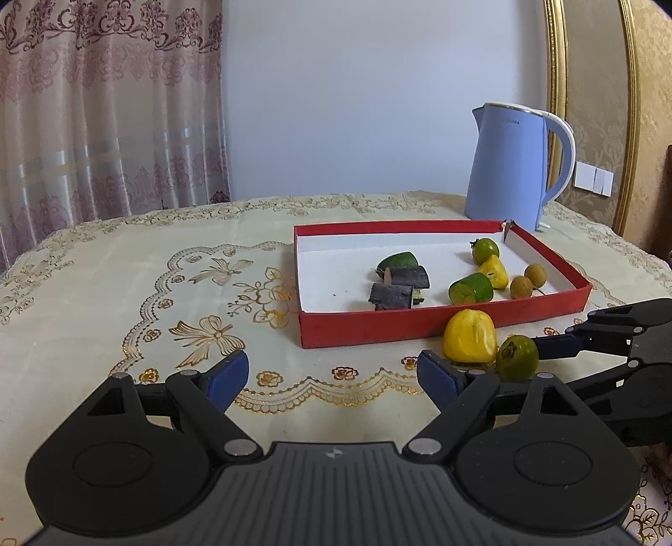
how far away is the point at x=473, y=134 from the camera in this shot 97.3 centimeters or so.
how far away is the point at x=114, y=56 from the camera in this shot 56.8 centimeters or so.
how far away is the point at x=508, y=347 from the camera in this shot 20.2 centimeters or so.
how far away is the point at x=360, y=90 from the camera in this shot 100.1 centimeters or so.
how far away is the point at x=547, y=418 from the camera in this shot 6.0 centimeters or so.
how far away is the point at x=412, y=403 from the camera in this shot 19.6 centimeters or so.
